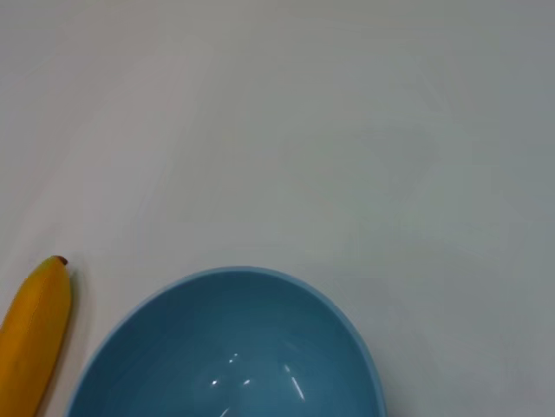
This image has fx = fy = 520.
What distance separates the point at (113,188) from the camera, in centimetres? Answer in JSON. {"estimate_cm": 41.9}
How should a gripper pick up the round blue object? It should pinch the rim gently from above, with one finger inside and one outside, and keep it level.
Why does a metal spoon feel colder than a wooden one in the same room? Metal conducts heat away from your hand faster than wood does.
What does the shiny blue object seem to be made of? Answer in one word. Plastic
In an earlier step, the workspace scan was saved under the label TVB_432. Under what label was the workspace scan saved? TVB_432
Please report the distance between the lens and the point at (42,383). Give it in centimetres. Answer in JSON. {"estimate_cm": 33.2}
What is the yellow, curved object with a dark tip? It is a banana, possibly a toy one.
checking depth order, the bowl at (234,347) or the point at (356,147) nearer the camera? Answer in JSON. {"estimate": "bowl at (234,347)"}
